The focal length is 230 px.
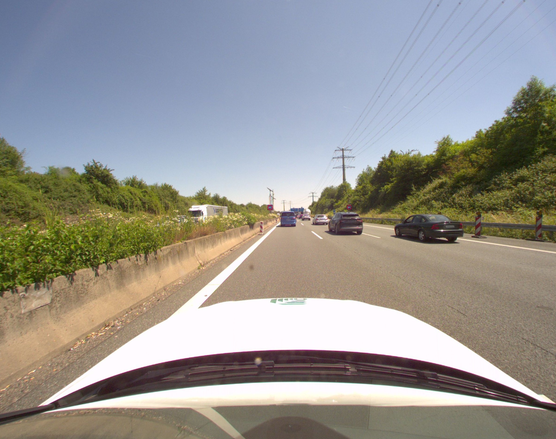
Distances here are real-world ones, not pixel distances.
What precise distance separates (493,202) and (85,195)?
4577 centimetres

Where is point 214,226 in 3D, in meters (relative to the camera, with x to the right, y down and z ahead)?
(-2.59, 0.27, 9.41)

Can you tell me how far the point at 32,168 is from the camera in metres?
28.3

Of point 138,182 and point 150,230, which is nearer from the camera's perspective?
point 150,230

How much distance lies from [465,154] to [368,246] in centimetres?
2776

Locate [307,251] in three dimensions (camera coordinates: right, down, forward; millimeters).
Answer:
(1224, 1266, 9232)

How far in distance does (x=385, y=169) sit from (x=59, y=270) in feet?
169

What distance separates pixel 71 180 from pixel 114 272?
3996 centimetres

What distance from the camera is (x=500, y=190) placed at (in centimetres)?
1870

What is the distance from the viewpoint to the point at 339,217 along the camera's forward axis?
16121 mm

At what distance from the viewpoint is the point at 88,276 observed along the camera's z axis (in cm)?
321

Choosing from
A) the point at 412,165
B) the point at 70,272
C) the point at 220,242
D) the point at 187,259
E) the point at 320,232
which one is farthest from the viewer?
the point at 412,165

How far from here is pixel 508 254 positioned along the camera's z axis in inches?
301

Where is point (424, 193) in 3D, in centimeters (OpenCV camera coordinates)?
(1973, -343, 2966)

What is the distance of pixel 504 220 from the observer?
1326 centimetres

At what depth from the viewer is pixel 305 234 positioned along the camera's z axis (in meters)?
16.6

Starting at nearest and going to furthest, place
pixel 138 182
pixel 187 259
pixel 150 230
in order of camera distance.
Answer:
1. pixel 150 230
2. pixel 187 259
3. pixel 138 182

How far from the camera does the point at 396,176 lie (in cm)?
3966

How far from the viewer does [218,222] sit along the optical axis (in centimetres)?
1029

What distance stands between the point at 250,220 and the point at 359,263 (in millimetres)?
10320

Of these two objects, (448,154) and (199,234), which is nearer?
(199,234)

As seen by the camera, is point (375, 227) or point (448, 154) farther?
point (448, 154)

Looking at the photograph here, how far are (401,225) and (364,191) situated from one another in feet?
145
